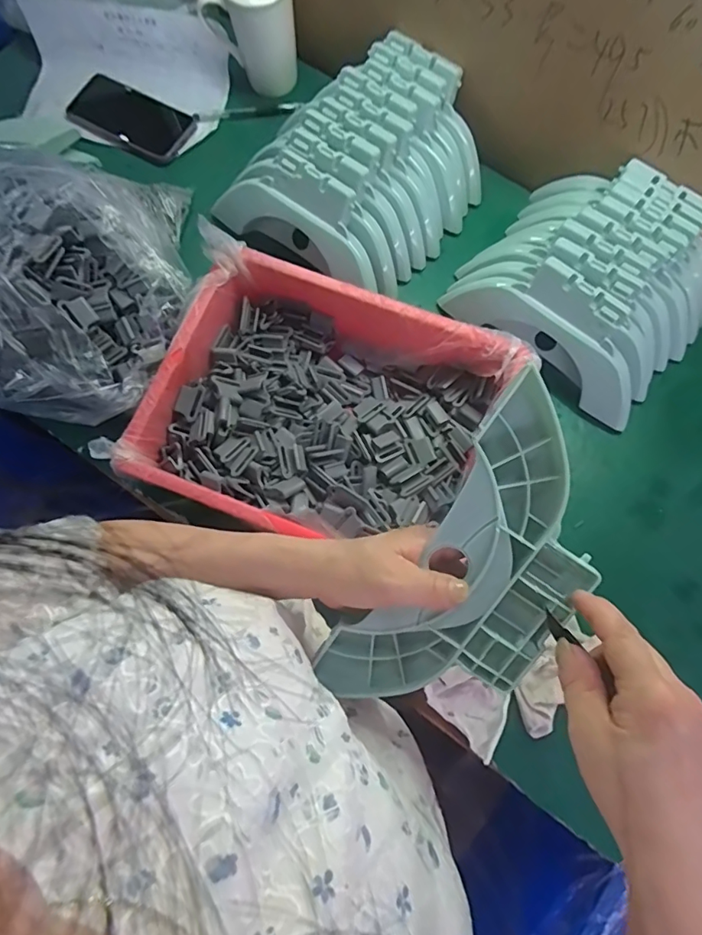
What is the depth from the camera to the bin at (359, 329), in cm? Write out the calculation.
Edge pixels: (199, 283), (504, 388)
Actual span across the line of sight ≈ 34.0 cm
Span in the image = sqrt((504 - 199)^2 + (388 - 283)^2) = 323 px
Focal length ≈ 510 px
Distance = focal length * actual span / span in the image = 510 * 34.0 / 323 = 53.7 cm
